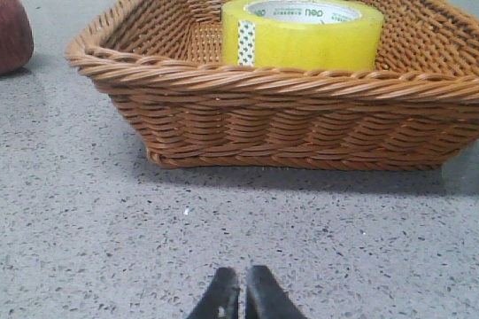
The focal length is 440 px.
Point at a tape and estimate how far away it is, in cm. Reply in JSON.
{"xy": [302, 34], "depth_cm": 26.1}
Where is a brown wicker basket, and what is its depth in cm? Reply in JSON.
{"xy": [312, 116], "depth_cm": 21.3}
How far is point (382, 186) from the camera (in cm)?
24.3
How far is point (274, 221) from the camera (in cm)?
21.3
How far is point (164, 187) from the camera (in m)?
0.234
